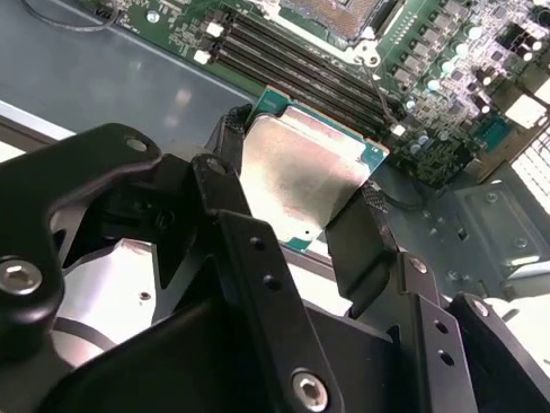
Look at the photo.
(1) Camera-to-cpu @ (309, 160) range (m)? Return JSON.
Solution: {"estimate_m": 0.150}
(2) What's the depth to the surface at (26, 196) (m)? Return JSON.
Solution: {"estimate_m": 0.076}
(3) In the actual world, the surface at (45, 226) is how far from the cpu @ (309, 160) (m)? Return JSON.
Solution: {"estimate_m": 0.094}
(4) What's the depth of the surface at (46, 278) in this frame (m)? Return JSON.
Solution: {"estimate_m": 0.065}
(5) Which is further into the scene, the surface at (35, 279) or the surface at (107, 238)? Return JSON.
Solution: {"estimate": "surface at (107, 238)"}
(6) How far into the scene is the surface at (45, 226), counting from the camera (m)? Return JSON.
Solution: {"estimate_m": 0.073}
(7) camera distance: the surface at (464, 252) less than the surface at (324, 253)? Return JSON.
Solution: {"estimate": false}
